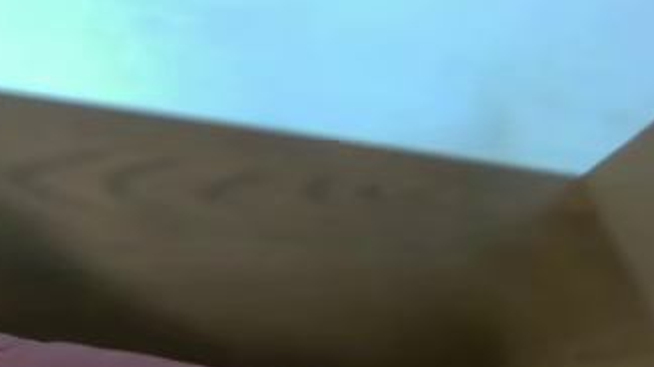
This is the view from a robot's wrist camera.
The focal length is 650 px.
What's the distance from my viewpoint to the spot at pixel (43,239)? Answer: About 54.0 cm.
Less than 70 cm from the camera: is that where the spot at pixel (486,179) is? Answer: No
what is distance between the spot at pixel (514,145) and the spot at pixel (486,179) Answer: About 5.9 cm apart.
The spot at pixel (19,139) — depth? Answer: Depth: 58.8 cm.
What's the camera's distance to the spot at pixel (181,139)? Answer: 70.4 cm.
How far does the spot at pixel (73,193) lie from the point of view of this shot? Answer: I'd estimate 58.6 cm.
